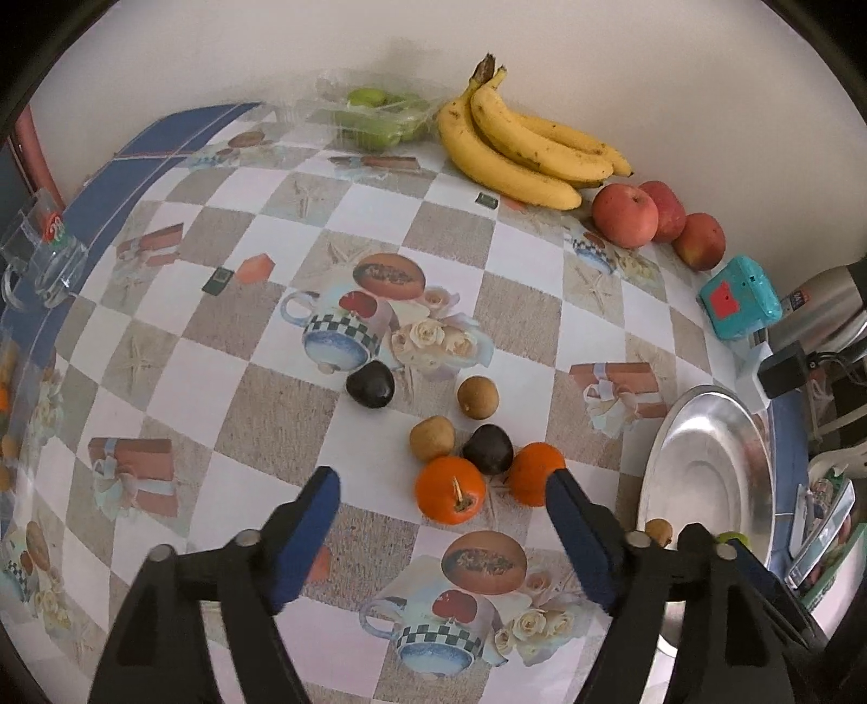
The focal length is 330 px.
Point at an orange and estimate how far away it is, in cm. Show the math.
Position in the image: (531, 468)
Edge pixels: (518, 501), (549, 444)
Apparent size = sqrt((549 - 518)^2 + (501 - 444)^2) = 65 px
Physical size: about 3.6 cm
Depth = focal length * physical size / apparent size = 330 * 3.6 / 65 = 18.3 cm
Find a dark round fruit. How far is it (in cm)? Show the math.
Position in the image: (371, 384)
Edge pixels: (353, 398), (392, 374)
Apparent size = sqrt((392 - 353)^2 + (398 - 374)^2) = 46 px
Physical size: about 2.6 cm
Depth = focal length * physical size / apparent size = 330 * 2.6 / 46 = 18.7 cm
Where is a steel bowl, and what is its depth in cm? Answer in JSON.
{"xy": [709, 473], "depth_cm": 22.4}
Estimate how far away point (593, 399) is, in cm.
22.4
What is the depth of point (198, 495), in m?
0.153
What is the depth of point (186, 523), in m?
0.145
